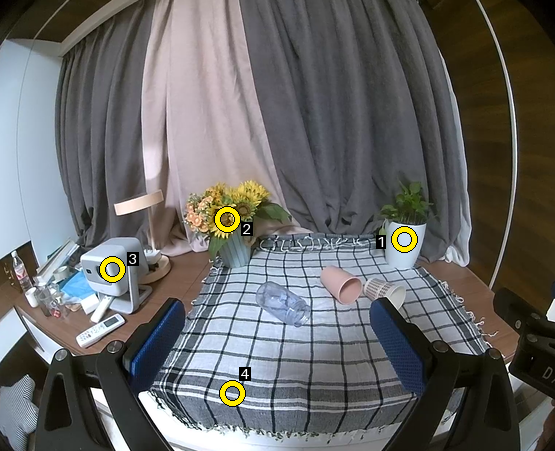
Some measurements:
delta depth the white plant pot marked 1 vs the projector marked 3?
15.6 centimetres.

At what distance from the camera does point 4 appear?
30.1 centimetres.

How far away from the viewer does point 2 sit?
60.9 centimetres.

